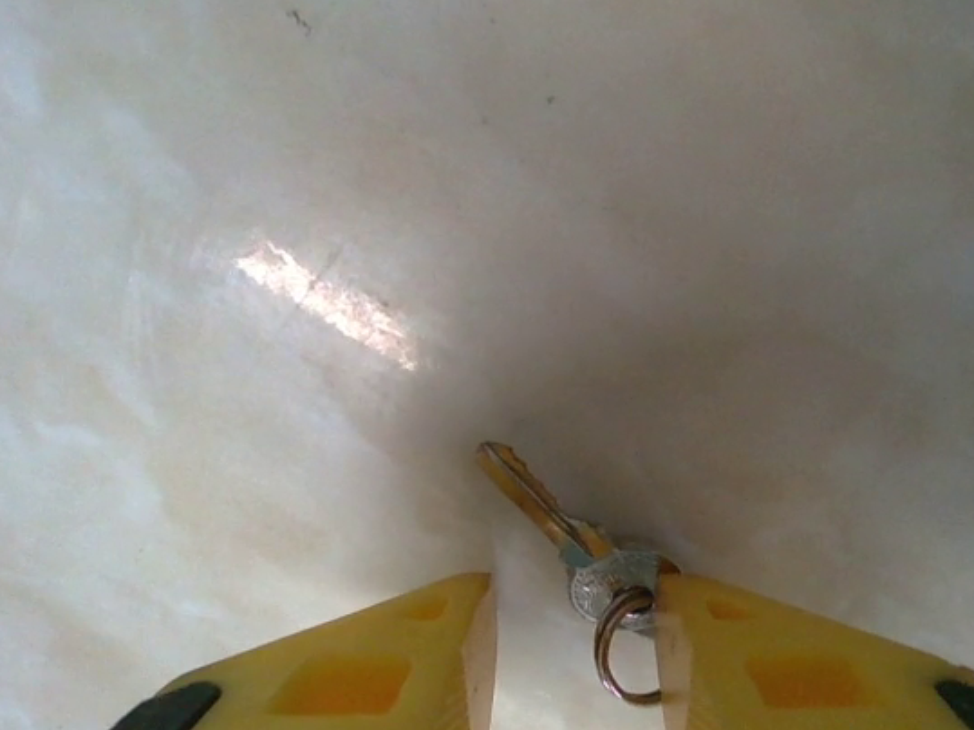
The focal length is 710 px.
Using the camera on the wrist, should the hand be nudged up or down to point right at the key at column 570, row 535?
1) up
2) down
1
